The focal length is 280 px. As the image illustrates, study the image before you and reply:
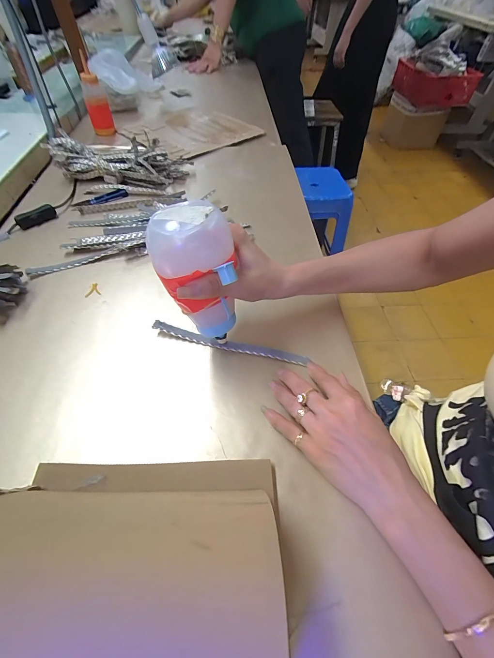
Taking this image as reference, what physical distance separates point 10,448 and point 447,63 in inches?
117.09

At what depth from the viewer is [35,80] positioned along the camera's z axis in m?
0.62

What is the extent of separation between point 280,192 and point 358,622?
0.61 m

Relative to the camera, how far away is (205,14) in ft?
5.02

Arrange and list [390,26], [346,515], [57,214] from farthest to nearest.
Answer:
[390,26] → [57,214] → [346,515]

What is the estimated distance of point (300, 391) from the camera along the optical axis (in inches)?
10.76

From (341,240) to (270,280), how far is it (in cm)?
103.9

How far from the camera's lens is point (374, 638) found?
0.20m

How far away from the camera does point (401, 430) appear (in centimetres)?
31.6

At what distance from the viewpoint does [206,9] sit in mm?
1478

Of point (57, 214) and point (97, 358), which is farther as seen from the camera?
point (57, 214)

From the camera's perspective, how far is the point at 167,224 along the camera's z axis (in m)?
0.21

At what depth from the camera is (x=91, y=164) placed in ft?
1.76

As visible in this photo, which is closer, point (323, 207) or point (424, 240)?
point (424, 240)

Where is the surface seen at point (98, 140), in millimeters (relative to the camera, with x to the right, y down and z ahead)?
(-379, -480, 722)

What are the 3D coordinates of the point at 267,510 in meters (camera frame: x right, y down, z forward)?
(0.013, 0.116, 0.182)

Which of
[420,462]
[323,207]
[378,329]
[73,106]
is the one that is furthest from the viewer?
[378,329]

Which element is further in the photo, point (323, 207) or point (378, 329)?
point (378, 329)

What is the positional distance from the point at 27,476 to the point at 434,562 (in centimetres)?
33.0

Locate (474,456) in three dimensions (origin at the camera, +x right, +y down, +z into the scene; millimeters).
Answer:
(185, 104, 231)

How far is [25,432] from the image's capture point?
0.28m

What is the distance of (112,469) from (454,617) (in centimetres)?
26.8

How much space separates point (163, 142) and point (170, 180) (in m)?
0.18
